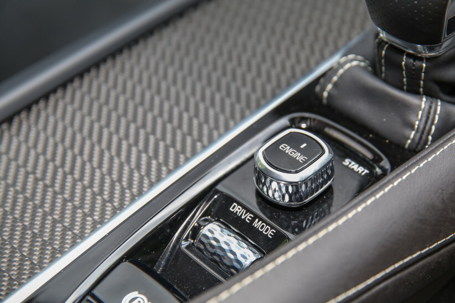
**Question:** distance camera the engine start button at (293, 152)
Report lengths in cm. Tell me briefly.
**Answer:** Around 34.2 cm.

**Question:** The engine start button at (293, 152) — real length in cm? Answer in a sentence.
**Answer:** I'd put the engine start button at (293, 152) at 2.6 cm.

